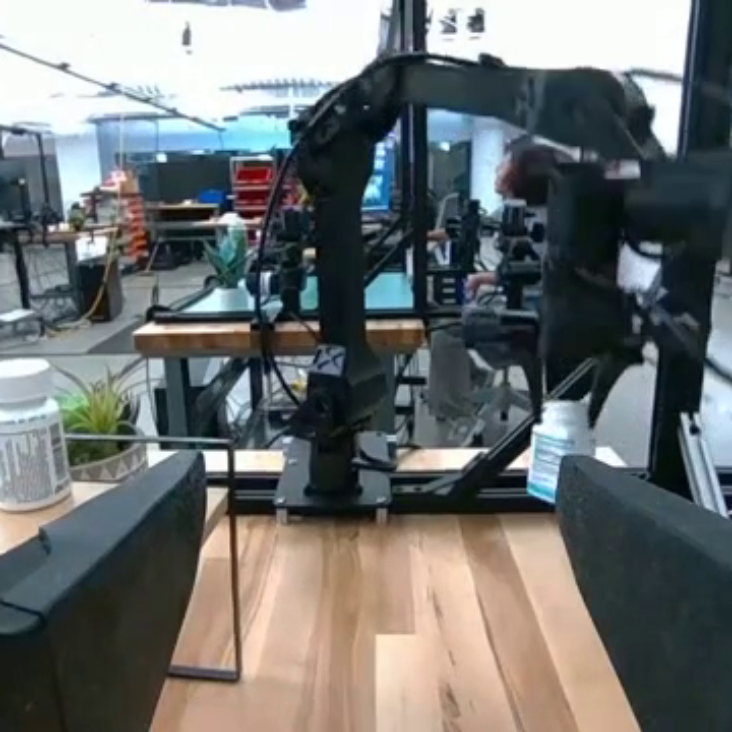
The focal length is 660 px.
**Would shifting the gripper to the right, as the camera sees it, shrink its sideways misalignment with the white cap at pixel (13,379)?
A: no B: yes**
A

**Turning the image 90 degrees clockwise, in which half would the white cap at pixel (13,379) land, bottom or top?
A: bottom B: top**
B

